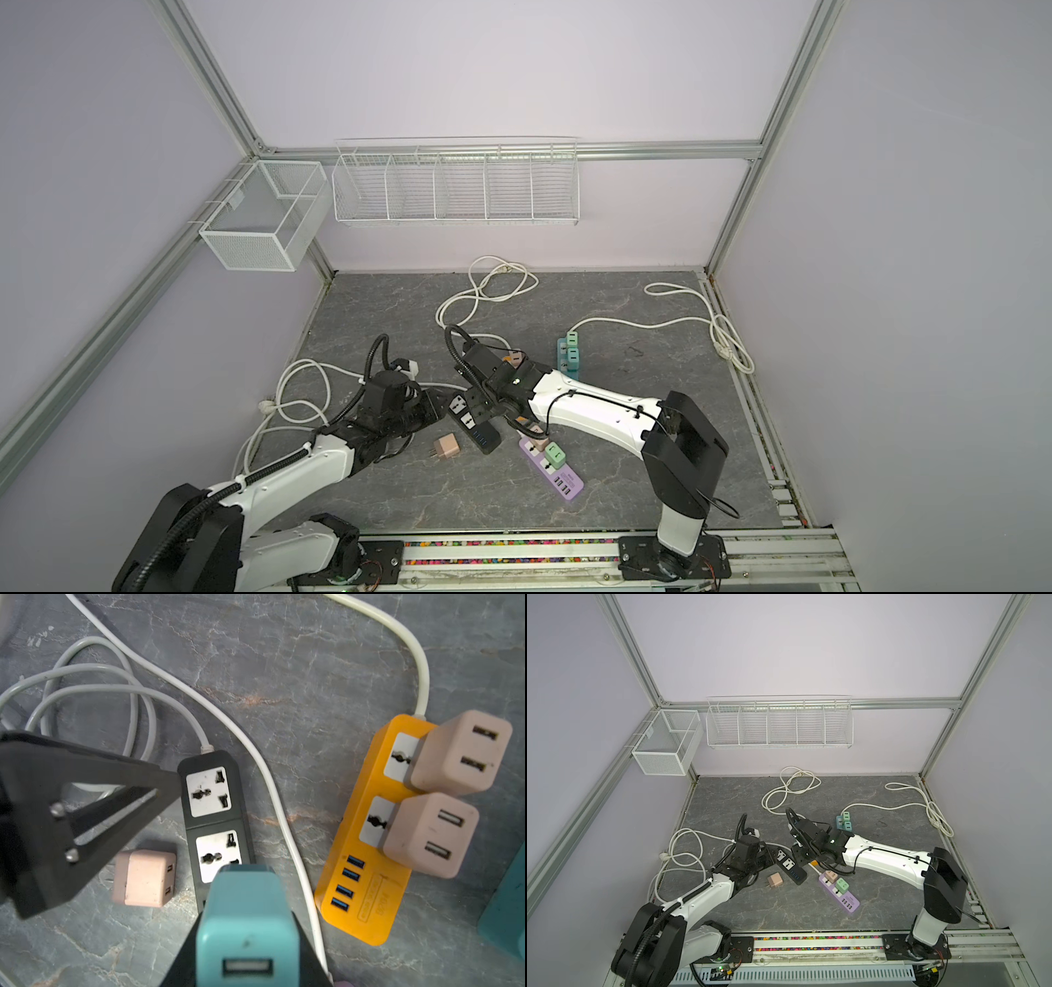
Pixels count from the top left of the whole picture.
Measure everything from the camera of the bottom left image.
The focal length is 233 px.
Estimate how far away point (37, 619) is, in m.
0.28
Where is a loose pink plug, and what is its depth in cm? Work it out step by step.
Pixel: (145, 878)
Opposite edges: (114, 875), (174, 879)
Apparent size = √((174 - 114)² + (879 - 875)²) = 60 px
True size ≈ 5.0 cm
Distance = focal length · true size / apparent size = 233 · 5.0 / 60 = 19.4 cm
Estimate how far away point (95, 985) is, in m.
0.22
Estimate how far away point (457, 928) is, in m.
0.18
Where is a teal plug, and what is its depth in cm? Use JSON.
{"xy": [246, 934], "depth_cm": 5.7}
